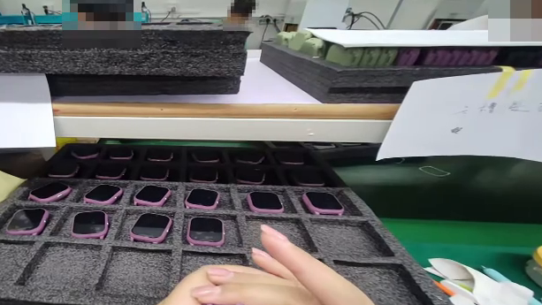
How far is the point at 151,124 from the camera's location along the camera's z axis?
271mm

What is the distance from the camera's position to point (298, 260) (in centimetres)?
13.2

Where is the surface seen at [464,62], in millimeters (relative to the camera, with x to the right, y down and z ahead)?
(154, -100, 354)

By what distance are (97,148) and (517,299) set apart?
597 millimetres

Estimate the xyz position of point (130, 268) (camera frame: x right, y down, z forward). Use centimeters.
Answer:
(-12.1, 14.1, 22.0)

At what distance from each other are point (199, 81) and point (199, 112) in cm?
5.0

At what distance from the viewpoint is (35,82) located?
0.759 feet

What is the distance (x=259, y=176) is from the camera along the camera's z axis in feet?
1.387

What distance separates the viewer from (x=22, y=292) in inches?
6.04

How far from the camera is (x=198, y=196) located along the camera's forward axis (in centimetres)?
34.2

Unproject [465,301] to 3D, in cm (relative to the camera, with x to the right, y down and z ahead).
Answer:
(19.8, 21.8, 38.1)

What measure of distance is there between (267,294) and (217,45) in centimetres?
22.9

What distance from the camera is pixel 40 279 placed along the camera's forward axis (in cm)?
18.1

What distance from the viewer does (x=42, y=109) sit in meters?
0.231

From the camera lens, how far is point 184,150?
1.543 ft
